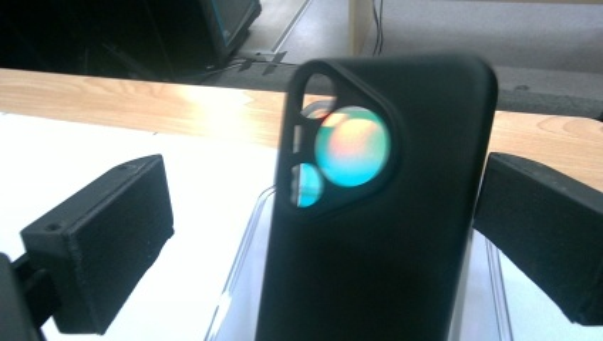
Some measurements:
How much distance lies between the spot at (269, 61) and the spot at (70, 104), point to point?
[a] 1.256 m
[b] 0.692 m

[a] 1.256 m

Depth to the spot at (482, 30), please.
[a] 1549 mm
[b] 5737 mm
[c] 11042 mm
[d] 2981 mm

[a] 1549 mm

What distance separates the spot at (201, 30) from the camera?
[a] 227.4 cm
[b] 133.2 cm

[b] 133.2 cm

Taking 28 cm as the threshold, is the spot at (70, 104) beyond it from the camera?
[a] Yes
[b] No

[a] Yes

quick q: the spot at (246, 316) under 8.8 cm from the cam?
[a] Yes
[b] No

[b] No

